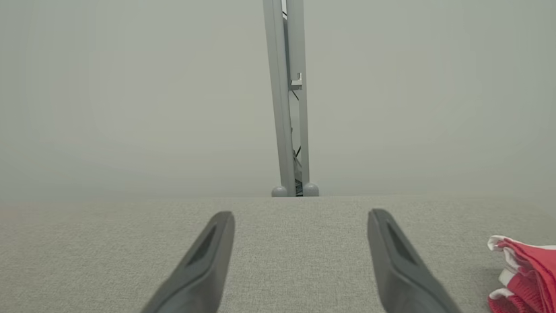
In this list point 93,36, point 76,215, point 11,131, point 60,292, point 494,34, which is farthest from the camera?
point 11,131

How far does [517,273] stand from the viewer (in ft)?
0.83

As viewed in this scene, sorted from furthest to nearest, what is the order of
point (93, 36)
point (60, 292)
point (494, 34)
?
point (93, 36) → point (494, 34) → point (60, 292)

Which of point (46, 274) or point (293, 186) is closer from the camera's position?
point (46, 274)

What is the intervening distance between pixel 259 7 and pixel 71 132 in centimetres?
51.1

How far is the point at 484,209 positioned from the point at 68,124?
0.85m

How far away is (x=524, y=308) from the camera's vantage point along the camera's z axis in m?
0.24

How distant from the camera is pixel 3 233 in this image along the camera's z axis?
46.3cm

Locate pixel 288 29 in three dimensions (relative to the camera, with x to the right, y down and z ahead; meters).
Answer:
(0.021, -0.250, 0.685)

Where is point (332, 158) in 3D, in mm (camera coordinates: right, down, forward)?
(126, 5, 775)

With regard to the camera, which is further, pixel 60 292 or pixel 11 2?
pixel 11 2

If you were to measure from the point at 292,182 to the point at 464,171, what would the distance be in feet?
1.31

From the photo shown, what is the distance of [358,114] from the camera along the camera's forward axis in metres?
0.72

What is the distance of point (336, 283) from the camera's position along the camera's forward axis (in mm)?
312

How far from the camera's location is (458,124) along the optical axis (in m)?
0.70

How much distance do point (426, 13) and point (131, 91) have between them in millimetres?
616

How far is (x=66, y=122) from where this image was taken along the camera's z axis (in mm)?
784

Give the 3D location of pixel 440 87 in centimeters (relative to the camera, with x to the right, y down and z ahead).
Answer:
(33.4, -14.2, 68.1)

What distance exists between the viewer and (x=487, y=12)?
2.033ft

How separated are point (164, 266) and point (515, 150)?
75.2 cm

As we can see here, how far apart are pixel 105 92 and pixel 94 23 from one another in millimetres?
136

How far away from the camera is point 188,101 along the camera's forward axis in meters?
0.74

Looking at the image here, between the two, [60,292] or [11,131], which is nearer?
[60,292]
